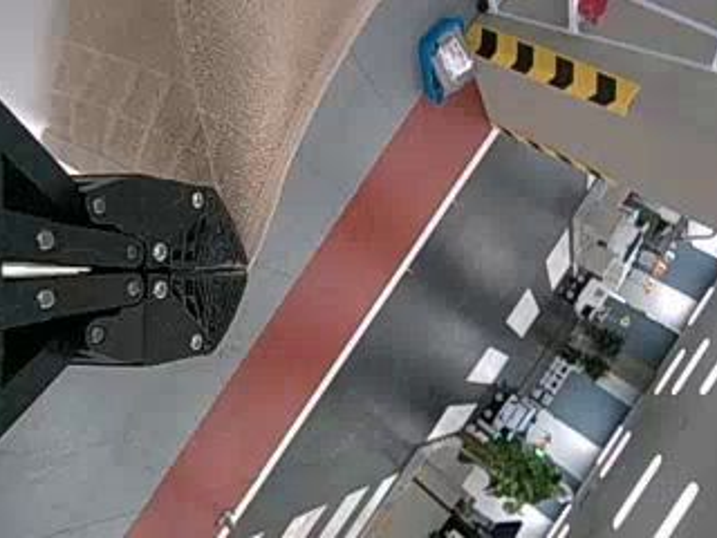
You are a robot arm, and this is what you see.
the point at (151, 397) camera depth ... 1.9 m
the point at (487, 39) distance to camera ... 2.1 m
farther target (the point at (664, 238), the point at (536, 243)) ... the point at (664, 238)
